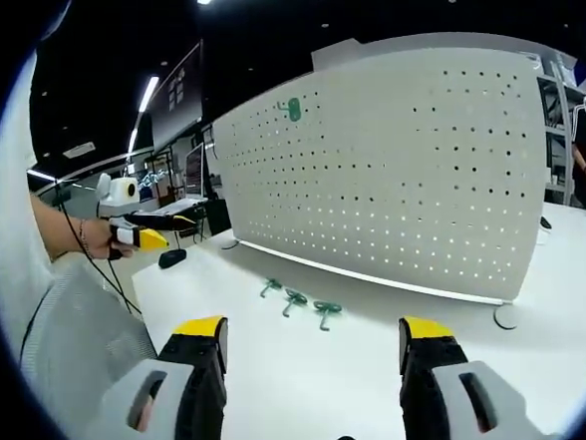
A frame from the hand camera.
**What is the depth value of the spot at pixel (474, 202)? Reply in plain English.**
Depth: 19.9 centimeters.

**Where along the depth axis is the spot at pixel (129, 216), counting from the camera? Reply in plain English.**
Approximately 29.7 centimeters.

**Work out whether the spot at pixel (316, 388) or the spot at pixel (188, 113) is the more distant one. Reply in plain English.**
The more distant is the spot at pixel (188, 113).

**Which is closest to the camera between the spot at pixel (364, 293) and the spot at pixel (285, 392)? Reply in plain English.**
I'd say the spot at pixel (285, 392).

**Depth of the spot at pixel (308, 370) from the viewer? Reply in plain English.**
The camera is 20.7 centimeters from the spot at pixel (308, 370).

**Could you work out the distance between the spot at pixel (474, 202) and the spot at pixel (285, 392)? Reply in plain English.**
33.2 centimeters or so.

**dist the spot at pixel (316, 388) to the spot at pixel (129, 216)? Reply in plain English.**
Somewhere around 39.4 centimeters.

